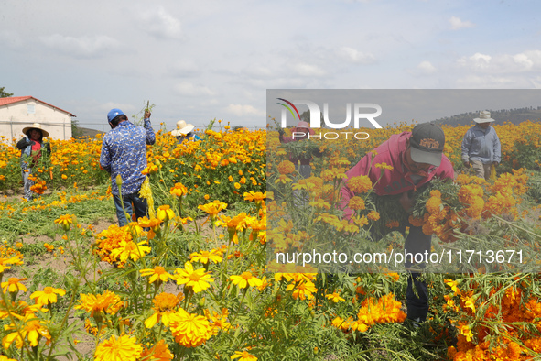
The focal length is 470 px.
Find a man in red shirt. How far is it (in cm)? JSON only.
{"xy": [405, 181], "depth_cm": 293.9}
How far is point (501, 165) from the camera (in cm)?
280.5
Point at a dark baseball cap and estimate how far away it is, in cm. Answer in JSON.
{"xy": [427, 144], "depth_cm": 279.5}
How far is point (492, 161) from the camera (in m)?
2.81
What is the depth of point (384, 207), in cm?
290.4
